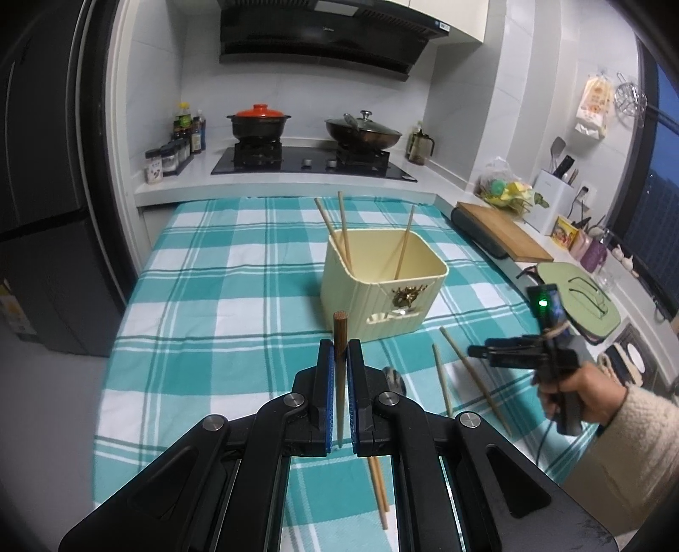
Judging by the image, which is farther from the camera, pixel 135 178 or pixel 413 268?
pixel 135 178

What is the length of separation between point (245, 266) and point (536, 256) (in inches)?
29.54

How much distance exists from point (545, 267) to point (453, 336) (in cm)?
40.1

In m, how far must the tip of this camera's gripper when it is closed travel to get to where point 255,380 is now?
0.239

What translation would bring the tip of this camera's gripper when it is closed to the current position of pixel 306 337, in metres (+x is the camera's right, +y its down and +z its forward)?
(-0.045, 0.050, 0.259)

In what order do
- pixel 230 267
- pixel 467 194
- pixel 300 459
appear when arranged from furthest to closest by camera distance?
pixel 467 194
pixel 230 267
pixel 300 459

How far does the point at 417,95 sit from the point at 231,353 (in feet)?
4.823

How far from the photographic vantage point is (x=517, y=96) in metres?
0.715

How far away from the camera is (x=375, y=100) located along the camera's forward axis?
3.629ft

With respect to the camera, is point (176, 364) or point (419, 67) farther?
point (419, 67)

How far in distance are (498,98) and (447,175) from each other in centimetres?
46.5

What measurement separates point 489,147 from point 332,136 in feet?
2.204

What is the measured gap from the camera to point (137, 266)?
0.688 meters

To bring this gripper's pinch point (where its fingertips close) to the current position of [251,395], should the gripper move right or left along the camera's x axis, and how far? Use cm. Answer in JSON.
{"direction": "left", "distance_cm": 11.0}

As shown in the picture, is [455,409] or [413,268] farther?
[413,268]

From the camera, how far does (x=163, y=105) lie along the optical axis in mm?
675

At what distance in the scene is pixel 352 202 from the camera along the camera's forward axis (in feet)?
2.626

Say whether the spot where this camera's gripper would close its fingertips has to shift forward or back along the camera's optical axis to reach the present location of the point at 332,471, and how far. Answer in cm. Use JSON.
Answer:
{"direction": "forward", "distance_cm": 11.0}

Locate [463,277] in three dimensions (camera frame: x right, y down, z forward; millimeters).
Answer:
(302, -9, 577)

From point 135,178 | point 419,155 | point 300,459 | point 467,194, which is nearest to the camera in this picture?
point 300,459

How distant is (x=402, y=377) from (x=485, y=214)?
66.0 cm

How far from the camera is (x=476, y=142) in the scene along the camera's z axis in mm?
882

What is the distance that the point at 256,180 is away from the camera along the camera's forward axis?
0.723 m

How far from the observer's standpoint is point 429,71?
101.9 centimetres

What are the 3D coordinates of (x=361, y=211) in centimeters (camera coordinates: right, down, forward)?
(7.4, -21.1, 76.9)

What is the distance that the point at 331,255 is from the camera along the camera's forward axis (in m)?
0.376

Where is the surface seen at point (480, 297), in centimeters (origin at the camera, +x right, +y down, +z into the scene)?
(32.2, 3.7, 52.7)
